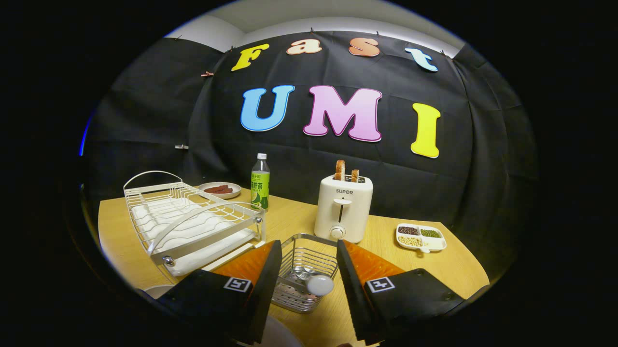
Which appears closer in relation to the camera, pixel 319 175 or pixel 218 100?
pixel 319 175

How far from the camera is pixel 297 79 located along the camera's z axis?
671 mm

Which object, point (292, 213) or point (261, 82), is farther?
point (261, 82)

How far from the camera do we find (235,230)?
9.26 inches

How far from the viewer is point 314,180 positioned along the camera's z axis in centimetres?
72.1

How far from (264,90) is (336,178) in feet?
2.37

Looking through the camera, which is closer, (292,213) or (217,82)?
(292,213)

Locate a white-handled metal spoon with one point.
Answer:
(316, 283)

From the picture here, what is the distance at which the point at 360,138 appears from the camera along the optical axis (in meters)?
0.65

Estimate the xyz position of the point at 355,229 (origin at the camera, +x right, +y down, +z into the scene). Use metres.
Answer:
(0.095, 0.130, 0.336)

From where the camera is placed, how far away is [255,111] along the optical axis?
737 millimetres

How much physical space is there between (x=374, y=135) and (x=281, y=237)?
592 mm

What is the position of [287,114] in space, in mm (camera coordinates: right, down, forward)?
(-126, -366, 703)

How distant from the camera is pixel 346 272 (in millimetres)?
90

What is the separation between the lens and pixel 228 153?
808mm

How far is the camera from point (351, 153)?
2.205 feet

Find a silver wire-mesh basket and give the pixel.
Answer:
(309, 255)

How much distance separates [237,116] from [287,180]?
52.3cm

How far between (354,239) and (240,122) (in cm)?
85.0
